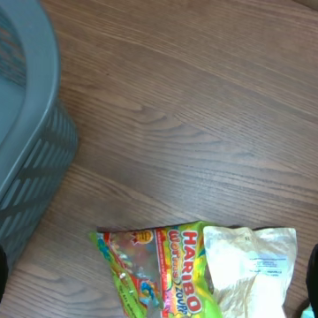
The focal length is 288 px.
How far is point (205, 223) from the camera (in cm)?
43.0
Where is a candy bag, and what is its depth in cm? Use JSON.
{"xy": [152, 264], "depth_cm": 39.4}
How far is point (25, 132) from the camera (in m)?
0.171
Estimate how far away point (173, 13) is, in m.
0.452
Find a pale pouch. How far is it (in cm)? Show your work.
Pixel: (250, 264)
Edges: (210, 272), (292, 272)
Apparent size = 292 - 210 = 82 px
Real size ≈ 11.1 cm
Depth = focal length · real size / apparent size = 288 · 11.1 / 82 = 39.0 cm
